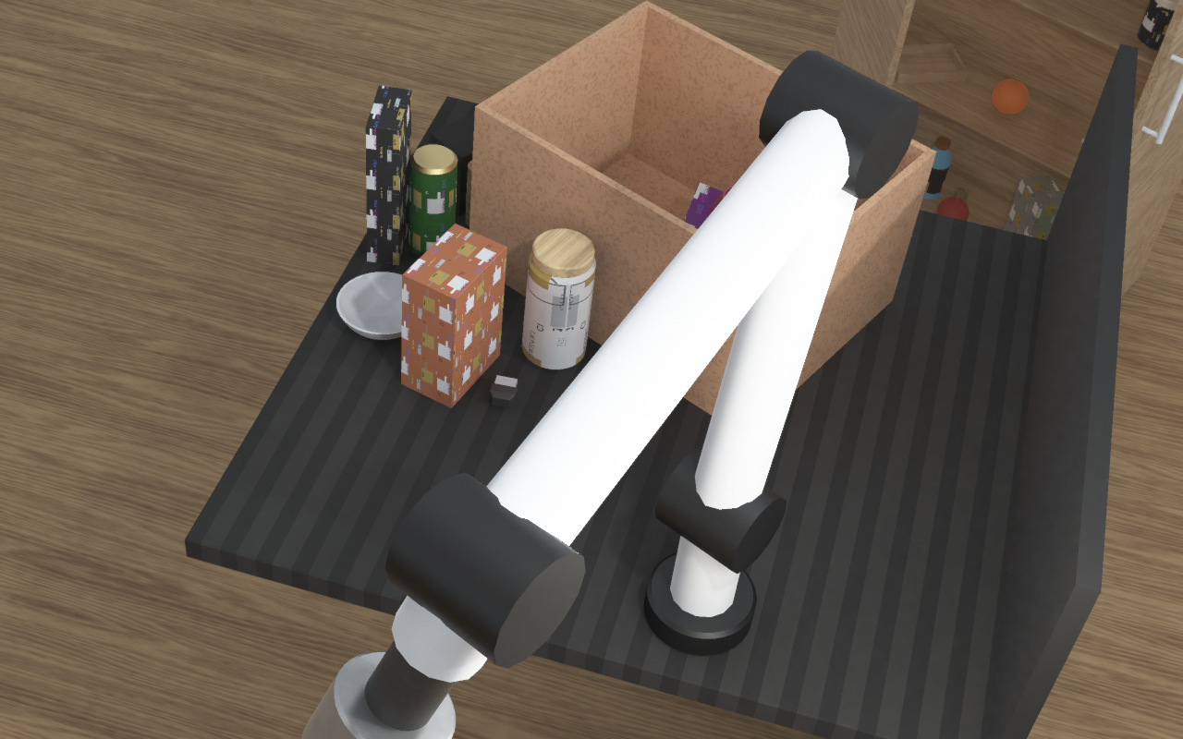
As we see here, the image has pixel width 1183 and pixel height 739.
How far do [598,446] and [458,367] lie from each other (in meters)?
0.73

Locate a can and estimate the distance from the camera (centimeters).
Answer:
(431, 195), 184.2 centimeters

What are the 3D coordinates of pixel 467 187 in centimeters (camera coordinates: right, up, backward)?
(-14.6, 21.4, -193.1)

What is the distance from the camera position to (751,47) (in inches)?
147.90

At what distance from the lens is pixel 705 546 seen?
1.46m

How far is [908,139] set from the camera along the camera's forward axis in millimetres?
1232

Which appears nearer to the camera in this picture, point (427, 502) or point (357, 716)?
point (427, 502)

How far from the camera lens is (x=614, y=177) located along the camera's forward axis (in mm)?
2049

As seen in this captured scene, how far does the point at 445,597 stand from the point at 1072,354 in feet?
2.88

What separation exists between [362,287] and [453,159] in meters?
0.17

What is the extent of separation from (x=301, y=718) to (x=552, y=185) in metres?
1.05

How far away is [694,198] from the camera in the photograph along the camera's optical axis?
1859mm

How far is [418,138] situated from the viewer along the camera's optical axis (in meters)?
3.41

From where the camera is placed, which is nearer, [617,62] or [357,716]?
[357,716]

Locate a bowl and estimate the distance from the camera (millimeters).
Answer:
[372,305], 1849 millimeters

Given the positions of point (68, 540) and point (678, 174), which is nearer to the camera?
point (678, 174)

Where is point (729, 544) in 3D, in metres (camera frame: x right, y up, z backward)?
(0.120, -0.153, -1.438)

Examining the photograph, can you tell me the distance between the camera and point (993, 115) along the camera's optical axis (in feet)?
10.35

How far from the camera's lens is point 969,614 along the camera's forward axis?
5.319ft
